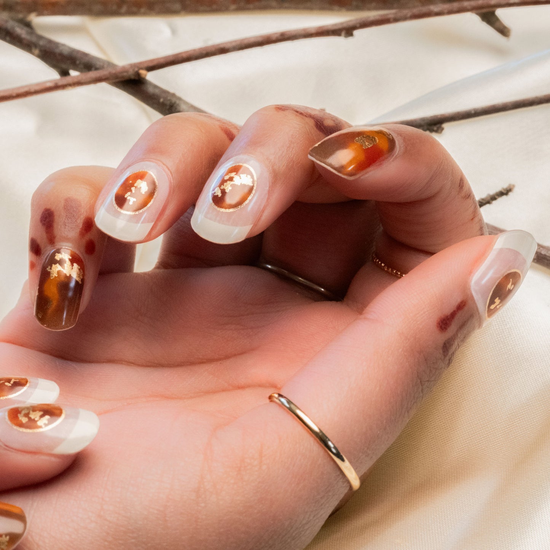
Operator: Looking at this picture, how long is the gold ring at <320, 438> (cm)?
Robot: Estimated 2.0 cm.
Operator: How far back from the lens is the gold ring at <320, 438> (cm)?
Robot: Its depth is about 14.1 cm.
